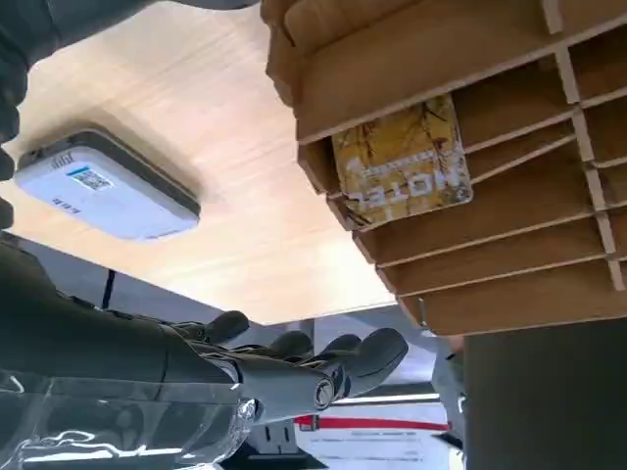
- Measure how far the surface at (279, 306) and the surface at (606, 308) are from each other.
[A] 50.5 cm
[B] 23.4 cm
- A
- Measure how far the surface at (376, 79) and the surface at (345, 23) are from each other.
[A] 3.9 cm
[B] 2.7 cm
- A
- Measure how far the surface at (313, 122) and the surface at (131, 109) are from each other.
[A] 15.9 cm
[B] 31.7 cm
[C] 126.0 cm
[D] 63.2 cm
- A
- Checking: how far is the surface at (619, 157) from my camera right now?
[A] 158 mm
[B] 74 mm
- A
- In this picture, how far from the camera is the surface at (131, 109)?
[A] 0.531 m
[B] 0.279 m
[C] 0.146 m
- B
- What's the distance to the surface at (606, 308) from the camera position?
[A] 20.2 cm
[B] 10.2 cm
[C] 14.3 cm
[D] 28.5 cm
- A
